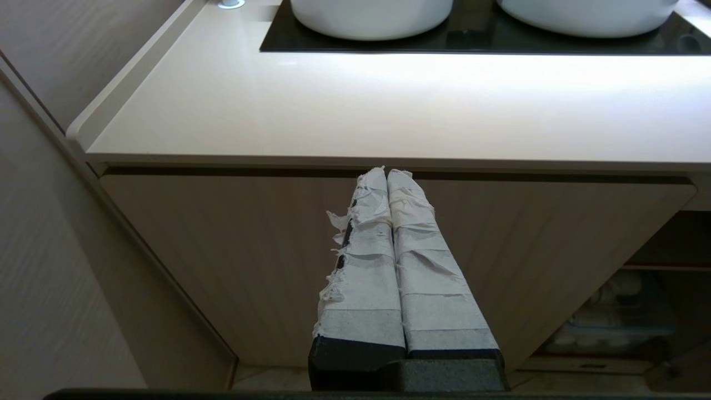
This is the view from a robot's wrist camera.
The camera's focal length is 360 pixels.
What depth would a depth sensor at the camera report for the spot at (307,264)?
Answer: I'd say 25.9 in.
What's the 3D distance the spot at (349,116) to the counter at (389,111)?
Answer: About 2.3 in, straight-line.
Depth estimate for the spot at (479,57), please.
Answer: 24.6 in, roughly.
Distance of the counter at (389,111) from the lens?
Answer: Depth: 20.5 in.
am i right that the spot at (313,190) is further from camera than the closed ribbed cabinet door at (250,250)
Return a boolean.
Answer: false
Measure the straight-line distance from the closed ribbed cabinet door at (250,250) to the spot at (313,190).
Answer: My estimate is 8.2 in.
